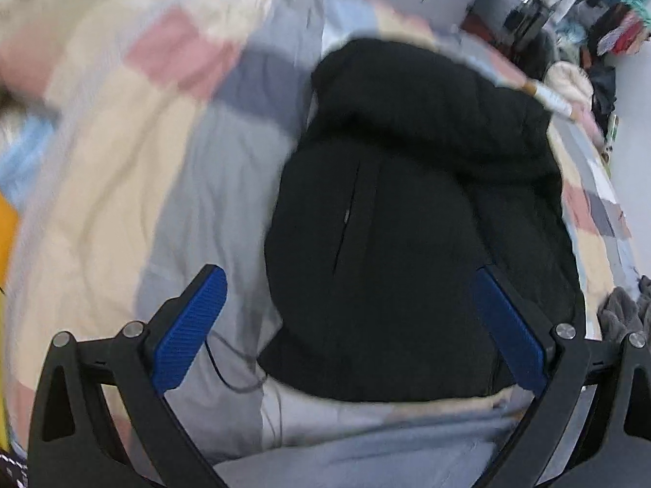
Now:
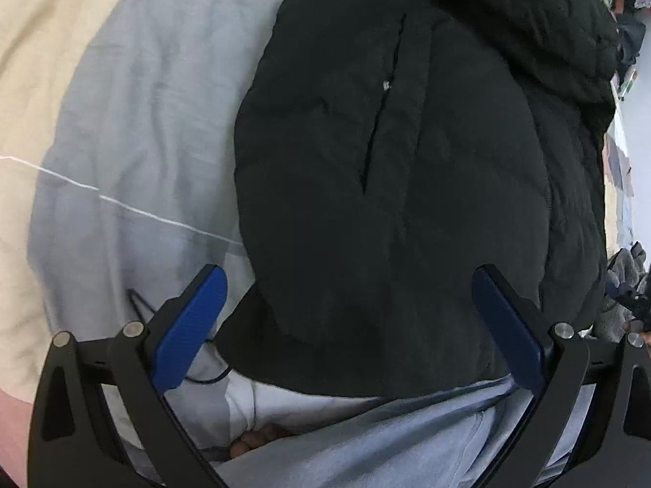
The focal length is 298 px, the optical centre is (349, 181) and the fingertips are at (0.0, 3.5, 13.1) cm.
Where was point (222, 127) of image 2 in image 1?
[257, 247]
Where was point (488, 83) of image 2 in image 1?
[426, 196]
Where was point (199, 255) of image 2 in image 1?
[246, 318]
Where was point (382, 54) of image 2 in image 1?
[344, 194]
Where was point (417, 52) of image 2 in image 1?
[367, 187]
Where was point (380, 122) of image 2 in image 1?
[344, 238]
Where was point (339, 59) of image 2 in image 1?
[317, 204]
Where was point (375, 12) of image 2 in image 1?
[339, 169]
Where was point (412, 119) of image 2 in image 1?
[363, 234]
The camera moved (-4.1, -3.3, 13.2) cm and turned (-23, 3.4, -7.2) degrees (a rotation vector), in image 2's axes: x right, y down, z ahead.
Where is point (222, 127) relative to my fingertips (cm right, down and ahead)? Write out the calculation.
Match in image 1: (257, 247)
Lens distortion: too large to triangulate
Depth by eye: about 17.2 cm
Right of the camera: about -7.9 cm
Down from the camera: about -3.4 cm
Offset = (right, down, depth) - fingertips = (-7.9, -3.4, 17.2) - (0.0, 3.5, 13.1) = (-7.9, -6.9, 4.1) cm
Is that point where the fingertips would close? no
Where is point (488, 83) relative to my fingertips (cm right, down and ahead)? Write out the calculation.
Match in image 1: (426, 196)
Lens distortion: too large to triangulate
Depth by eye: about 22.8 cm
Right of the camera: about 12.0 cm
Down from the camera: about -8.5 cm
Offset = (right, down, depth) - fingertips = (12.0, -8.5, 22.8) - (0.0, 3.5, 13.1) = (12.0, -12.0, 9.7) cm
Is that point where the fingertips would close? no
